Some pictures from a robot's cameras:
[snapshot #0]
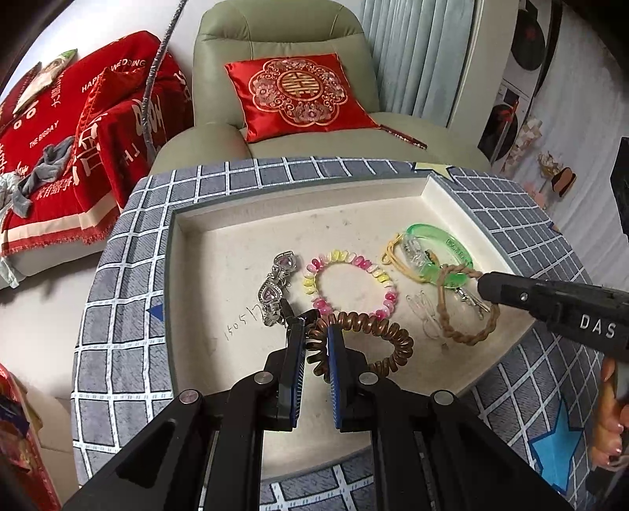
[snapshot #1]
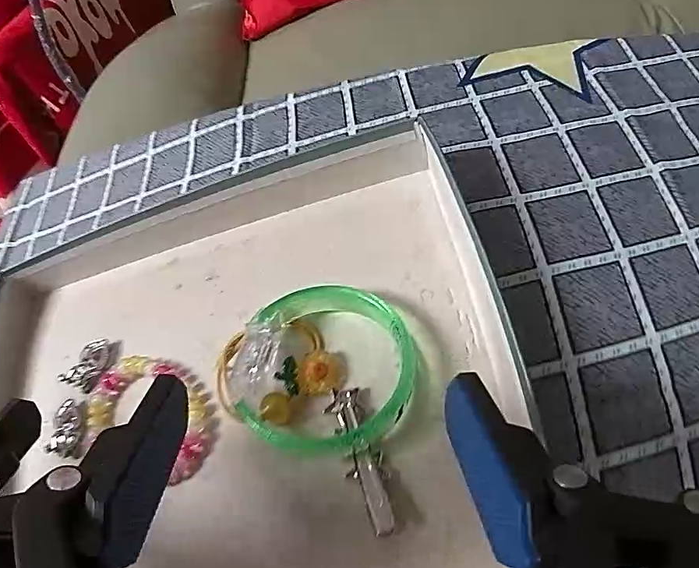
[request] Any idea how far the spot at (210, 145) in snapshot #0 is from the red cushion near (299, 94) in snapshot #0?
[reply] about 32.9 centimetres
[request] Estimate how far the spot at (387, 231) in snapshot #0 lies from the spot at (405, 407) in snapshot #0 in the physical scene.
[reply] about 19.3 centimetres
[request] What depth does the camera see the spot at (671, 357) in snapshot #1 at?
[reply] about 16.4 centimetres
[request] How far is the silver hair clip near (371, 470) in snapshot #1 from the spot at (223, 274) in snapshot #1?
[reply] about 13.0 centimetres
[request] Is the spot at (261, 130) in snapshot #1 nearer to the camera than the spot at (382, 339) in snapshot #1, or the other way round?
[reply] the spot at (382, 339) in snapshot #1
